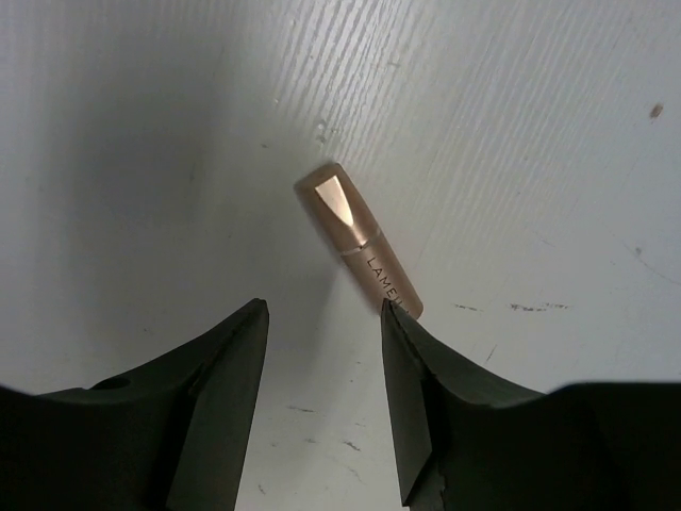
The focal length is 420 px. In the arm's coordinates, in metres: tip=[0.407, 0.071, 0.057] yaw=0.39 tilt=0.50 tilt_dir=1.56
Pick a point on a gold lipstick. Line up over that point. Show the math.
Gold lipstick: at (327, 192)
Where the gripper would land: (306, 257)
Gap right in the picture ≈ 0.006 m
Gap up in the picture ≈ 0.034 m
Picture right, in the arm's axes = (cos(yaw), sin(yaw)) = (cos(0.39), sin(0.39)) = (0.925, 0.380)
Picture up, in the arm's axes = (-sin(yaw), cos(yaw)) = (-0.380, 0.925)
Move = gap right · picture right + gap up · picture up = 0.006 · (0.925, 0.380) + 0.034 · (-0.380, 0.925) = (-0.007, 0.034) m
Target = tip + move = (0.407, 0.071) + (-0.007, 0.034) = (0.400, 0.105) m
Length of the move = √((-0.007)² + 0.034²) = 0.035 m
Lined up before the move (within 0.02 m)? 0.035 ≥ 0.02, so no
